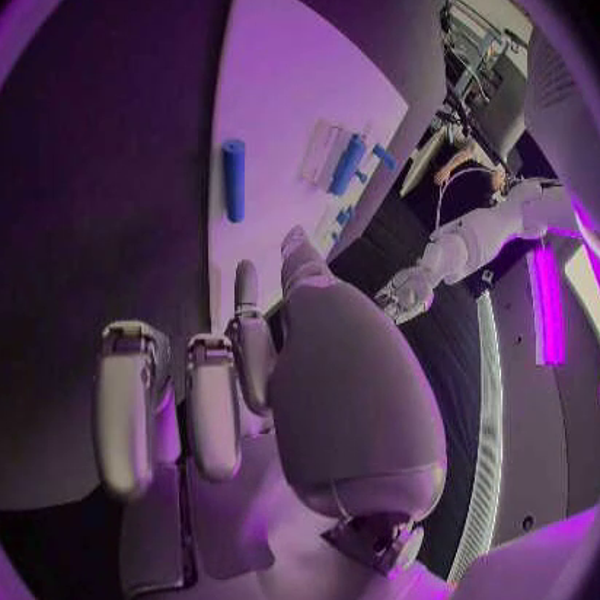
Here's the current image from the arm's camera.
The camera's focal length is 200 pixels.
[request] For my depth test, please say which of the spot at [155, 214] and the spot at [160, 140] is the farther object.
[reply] the spot at [155, 214]
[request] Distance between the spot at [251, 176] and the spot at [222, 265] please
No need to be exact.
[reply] 3 inches
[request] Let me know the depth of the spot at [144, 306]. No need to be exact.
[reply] 5 inches
